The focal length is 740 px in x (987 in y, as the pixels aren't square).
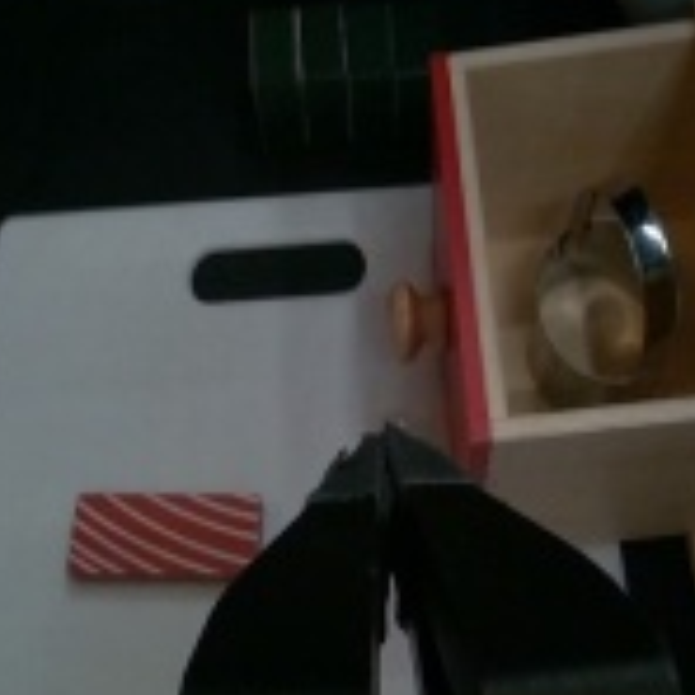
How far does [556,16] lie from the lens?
46.1 cm

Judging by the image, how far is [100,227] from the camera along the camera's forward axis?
423 mm

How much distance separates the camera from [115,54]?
0.491 m

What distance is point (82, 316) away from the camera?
0.396 metres

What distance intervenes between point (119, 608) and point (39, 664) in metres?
0.037

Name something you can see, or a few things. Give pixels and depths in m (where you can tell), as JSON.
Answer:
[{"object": "white sheet", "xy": [166, 486], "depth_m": 0.346}, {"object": "drawer", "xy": [598, 274]}]

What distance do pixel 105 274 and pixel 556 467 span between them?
0.867 feet

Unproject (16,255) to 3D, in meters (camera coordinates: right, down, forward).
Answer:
(-0.188, -0.039, 0.418)

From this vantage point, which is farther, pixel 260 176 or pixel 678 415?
pixel 260 176

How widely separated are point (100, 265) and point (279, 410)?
0.424ft

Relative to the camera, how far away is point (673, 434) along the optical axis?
0.240 m

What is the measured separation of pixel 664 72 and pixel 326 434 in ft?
0.610

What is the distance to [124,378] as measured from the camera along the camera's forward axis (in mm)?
377

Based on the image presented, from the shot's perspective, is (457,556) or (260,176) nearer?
(457,556)

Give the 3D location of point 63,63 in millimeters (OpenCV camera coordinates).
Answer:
(-188, -141, 491)

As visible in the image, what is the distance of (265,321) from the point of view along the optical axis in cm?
38.4

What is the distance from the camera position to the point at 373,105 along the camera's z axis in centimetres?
38.9

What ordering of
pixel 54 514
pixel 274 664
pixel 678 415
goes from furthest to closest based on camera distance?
pixel 54 514, pixel 678 415, pixel 274 664
